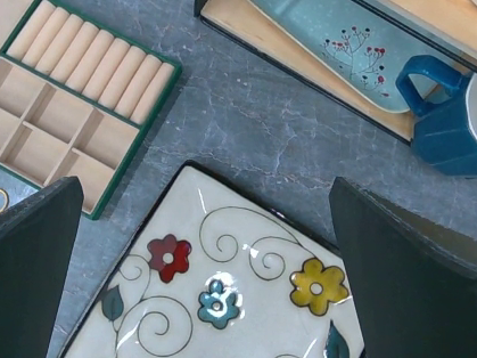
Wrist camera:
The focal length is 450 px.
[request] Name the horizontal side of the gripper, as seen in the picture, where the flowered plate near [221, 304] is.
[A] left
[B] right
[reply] B
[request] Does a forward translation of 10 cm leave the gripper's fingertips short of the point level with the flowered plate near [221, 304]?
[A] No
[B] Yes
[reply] A
